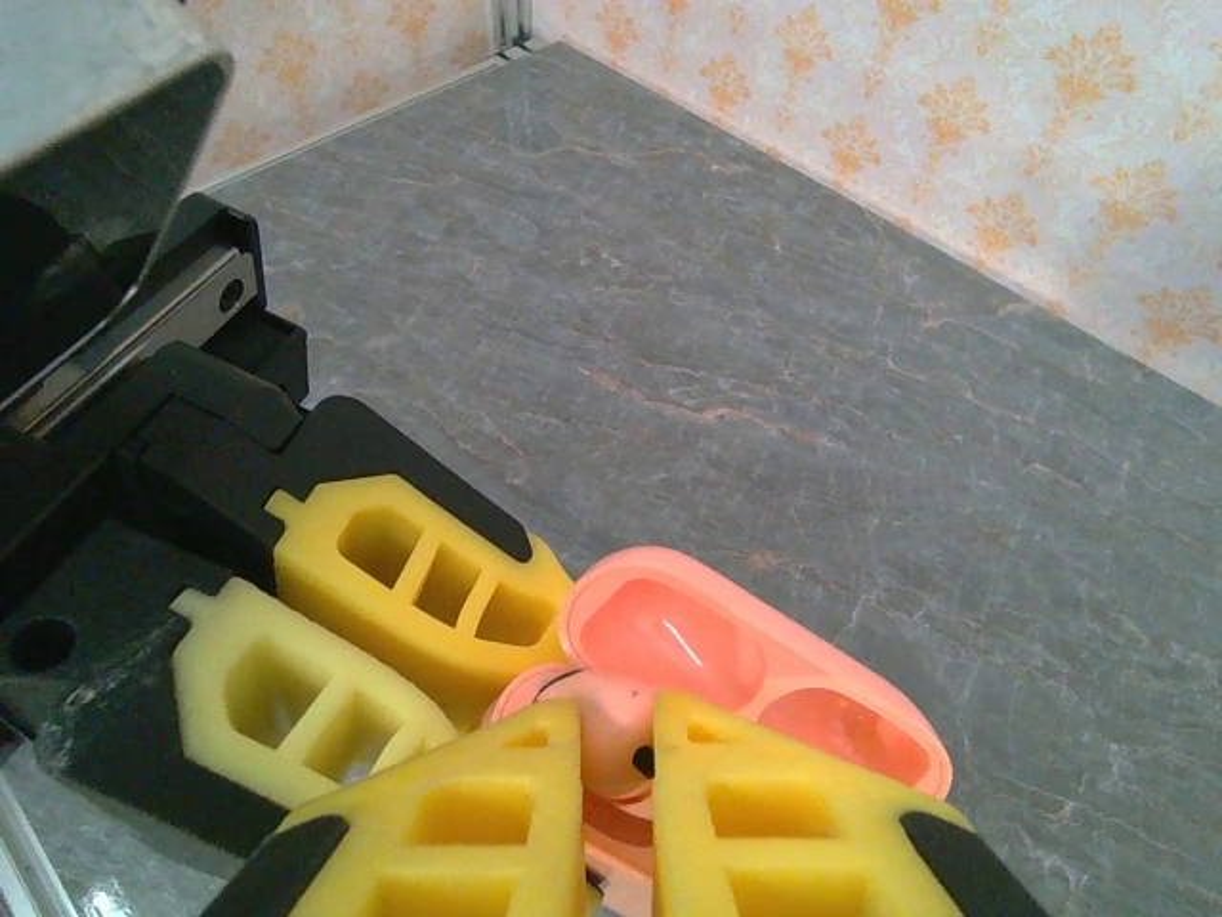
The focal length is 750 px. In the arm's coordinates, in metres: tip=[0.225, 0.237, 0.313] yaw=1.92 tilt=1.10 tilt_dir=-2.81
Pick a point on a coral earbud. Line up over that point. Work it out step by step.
Coral earbud: pixel (617, 707)
Spot straight below the gripper: (621, 733)
Gap right in the image ≈ 0.000 m
Gap up in the image ≈ 0.003 m
Image right, in the arm's axes = (cos(yaw), sin(yaw)) = (cos(1.92), sin(1.92)) = (-0.342, 0.940)
Image up, in the arm's axes = (-sin(yaw), cos(yaw)) = (-0.940, -0.342)
Move = gap right × image right + gap up × image up = 0.000 × (-0.342, 0.940) + 0.003 × (-0.940, -0.342) = (-0.003, -0.001) m
Goal = tip + move = (0.225, 0.237) + (-0.003, -0.001) = (0.222, 0.236) m
Distance to move = √((-0.003)² + (-0.001)²) = 0.003 m
Lined up before moving (within 0.02 m)? 0.003 < 0.02, so yes
